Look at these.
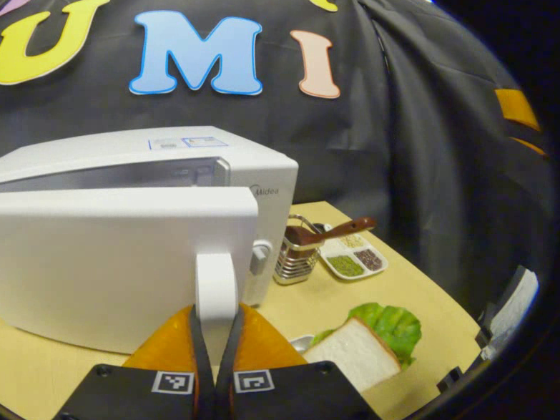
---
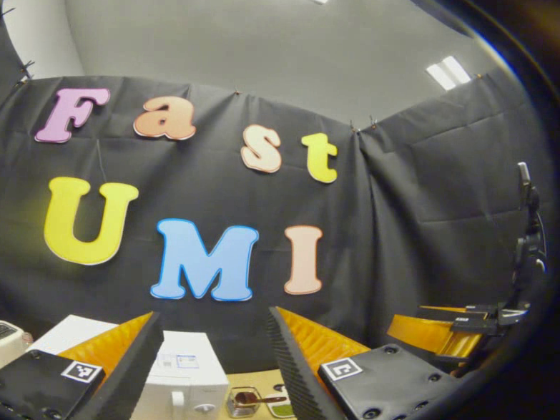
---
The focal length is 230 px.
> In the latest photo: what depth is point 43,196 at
46.7 centimeters
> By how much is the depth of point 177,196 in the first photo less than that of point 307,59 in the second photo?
161.3 centimeters
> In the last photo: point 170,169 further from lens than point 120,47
no
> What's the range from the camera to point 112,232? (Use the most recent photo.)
59.1 centimeters
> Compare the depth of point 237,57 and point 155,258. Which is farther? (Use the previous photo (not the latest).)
point 237,57
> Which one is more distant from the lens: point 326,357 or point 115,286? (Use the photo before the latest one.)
point 326,357
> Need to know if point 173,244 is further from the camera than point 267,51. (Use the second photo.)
no
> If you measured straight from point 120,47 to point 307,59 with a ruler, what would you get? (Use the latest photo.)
181.0 centimeters
